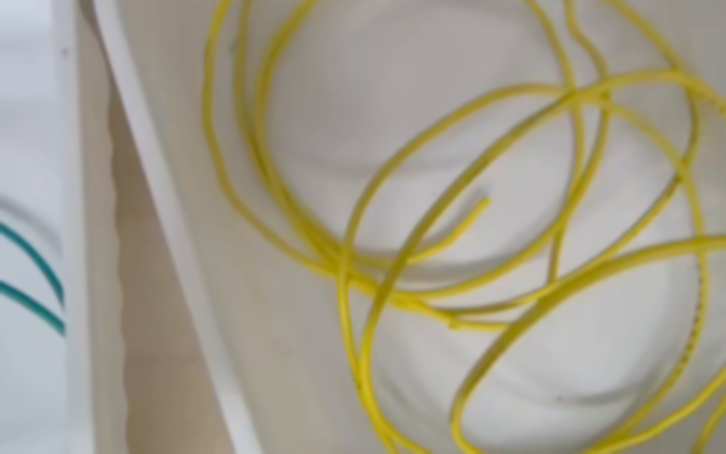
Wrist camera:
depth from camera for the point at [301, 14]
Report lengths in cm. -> approx. 21 centimetres
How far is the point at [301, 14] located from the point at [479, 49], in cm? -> approx. 6 centimetres
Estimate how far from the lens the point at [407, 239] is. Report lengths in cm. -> approx. 21 centimetres
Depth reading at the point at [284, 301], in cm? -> approx. 21 centimetres
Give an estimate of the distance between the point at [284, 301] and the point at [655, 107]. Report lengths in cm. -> approx. 14 centimetres
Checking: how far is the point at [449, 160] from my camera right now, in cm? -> approx. 21 centimetres
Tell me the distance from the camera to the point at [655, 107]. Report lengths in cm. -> approx. 22 centimetres
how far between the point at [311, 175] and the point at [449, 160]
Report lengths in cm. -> approx. 5 centimetres
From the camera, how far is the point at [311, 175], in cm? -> approx. 21 centimetres
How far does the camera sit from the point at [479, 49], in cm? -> approx. 22 centimetres
